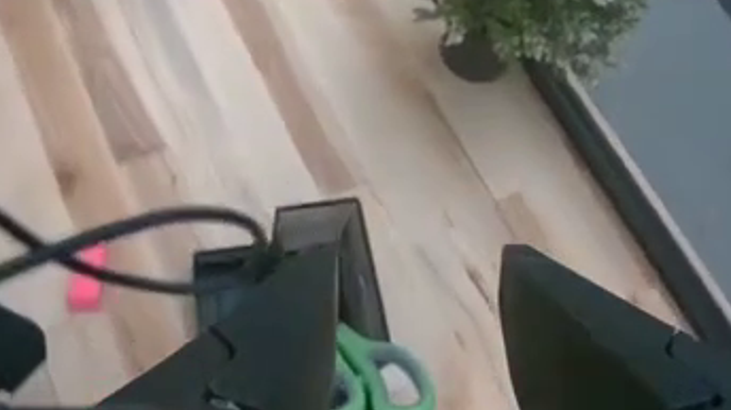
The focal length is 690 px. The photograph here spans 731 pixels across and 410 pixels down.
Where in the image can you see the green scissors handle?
[387, 381]

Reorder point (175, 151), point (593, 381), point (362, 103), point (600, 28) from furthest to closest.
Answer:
1. point (362, 103)
2. point (175, 151)
3. point (600, 28)
4. point (593, 381)

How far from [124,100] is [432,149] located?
0.251 m

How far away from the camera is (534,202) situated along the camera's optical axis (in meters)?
0.576

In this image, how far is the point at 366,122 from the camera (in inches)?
22.44

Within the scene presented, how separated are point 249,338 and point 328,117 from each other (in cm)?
50.0

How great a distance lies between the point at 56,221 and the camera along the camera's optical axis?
0.486 metres

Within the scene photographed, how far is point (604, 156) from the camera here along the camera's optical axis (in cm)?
59.0

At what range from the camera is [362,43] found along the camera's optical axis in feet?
1.964

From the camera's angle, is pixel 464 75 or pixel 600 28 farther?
pixel 464 75

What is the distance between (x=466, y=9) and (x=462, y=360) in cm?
25.2

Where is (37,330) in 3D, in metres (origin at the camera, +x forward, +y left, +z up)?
(0.382, 0.182, -0.069)

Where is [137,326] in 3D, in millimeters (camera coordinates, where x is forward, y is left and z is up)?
(473, 156, -82)

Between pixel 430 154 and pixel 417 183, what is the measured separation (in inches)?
1.19

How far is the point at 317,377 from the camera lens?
0.277 feet

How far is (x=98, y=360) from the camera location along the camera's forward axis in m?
0.460

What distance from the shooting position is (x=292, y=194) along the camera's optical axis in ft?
1.749

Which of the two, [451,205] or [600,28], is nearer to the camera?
[600,28]
